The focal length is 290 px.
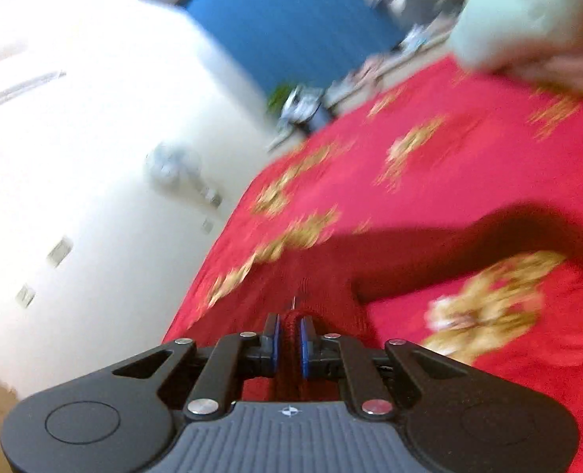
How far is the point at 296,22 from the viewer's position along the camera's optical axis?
91.03 inches

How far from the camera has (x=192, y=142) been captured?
7.762ft

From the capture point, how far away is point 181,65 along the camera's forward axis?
2035 mm

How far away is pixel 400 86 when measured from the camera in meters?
1.30

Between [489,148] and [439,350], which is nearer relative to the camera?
[439,350]

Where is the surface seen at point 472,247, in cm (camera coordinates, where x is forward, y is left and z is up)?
(33.3, -23.5, -1.1)

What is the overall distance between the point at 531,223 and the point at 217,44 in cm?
320.1

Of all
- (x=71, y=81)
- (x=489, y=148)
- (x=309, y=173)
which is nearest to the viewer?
(x=489, y=148)

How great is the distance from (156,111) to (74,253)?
4.546 ft

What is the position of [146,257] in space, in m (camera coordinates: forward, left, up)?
(1.995, 1.065, -0.142)

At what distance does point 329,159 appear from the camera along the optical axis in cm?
110.1

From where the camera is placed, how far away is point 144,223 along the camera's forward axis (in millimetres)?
2095

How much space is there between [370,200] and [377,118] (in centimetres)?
62.7

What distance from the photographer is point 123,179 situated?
209.0 centimetres

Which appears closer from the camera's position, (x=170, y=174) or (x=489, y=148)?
(x=489, y=148)

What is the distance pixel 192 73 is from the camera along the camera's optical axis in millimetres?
2066

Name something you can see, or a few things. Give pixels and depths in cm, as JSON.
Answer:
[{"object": "fan", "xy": [167, 164], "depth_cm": 219.2}, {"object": "sweater", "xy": [433, 259], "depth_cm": 37.0}]

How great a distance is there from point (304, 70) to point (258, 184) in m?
1.70
